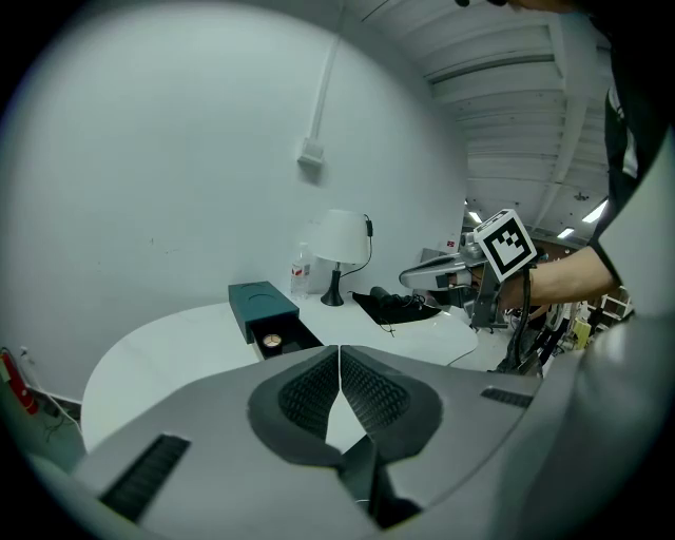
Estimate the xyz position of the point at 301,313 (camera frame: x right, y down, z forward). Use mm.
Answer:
(-122, 155, 534)

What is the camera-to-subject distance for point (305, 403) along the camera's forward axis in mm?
69

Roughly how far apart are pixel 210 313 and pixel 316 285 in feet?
1.426

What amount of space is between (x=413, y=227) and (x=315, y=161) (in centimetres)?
78.5

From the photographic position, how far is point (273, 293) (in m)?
0.493

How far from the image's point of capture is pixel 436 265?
25.0 cm

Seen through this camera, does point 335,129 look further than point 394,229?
No

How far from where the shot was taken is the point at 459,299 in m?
0.205

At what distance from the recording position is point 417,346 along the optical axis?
0.425m

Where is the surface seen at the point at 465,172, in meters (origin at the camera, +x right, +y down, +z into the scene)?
(1.539, -1.154, 1.410)

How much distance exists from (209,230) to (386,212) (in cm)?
82.2

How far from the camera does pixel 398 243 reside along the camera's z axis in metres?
0.952

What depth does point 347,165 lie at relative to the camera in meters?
0.635

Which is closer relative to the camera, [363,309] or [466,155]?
[363,309]

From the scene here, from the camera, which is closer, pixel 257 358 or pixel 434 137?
pixel 257 358

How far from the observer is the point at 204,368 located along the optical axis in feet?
0.780

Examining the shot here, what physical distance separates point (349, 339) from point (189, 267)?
0.566 m

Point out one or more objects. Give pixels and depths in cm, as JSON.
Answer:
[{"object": "box", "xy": [258, 301], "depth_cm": 43.2}, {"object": "compact", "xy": [273, 341], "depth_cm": 35.2}]
